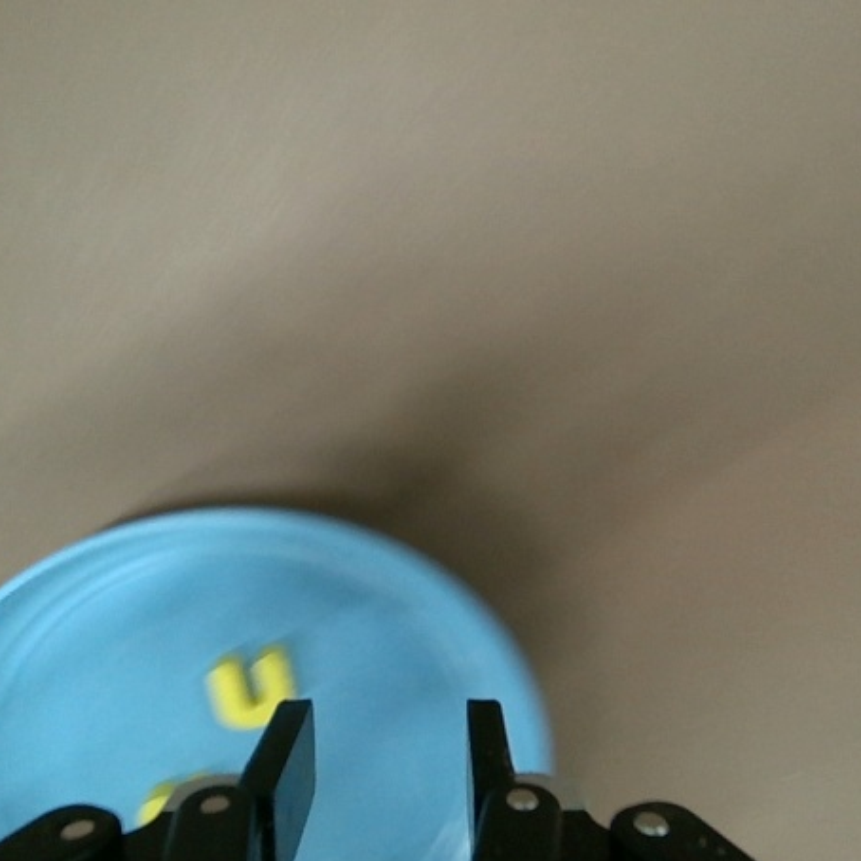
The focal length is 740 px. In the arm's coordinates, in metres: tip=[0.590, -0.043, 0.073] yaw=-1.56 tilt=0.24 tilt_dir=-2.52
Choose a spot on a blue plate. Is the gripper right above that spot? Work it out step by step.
Blue plate: at (122, 672)
Going straight down, the gripper lands at: (370, 602)
Gap right in the image ≈ -0.077 m
Gap up in the image ≈ -0.018 m
Image right, in the arm's axes = (cos(yaw), sin(yaw)) = (cos(-1.56), sin(-1.56)) = (0.011, -1.000)
Image up, in the arm's axes = (-sin(yaw), cos(yaw)) = (1.000, 0.011)
Move = gap right · image right + gap up · image up = -0.077 · (0.011, -1.000) + (-0.018) · (1.000, 0.011) = (-0.019, 0.077) m
Goal = tip + move = (0.590, -0.043) + (-0.019, 0.077) = (0.571, 0.034) m
Length of the move = √((-0.019)² + 0.077²) = 0.079 m
Lined up (within 0.02 m)? 0.079 ≥ 0.02, so no
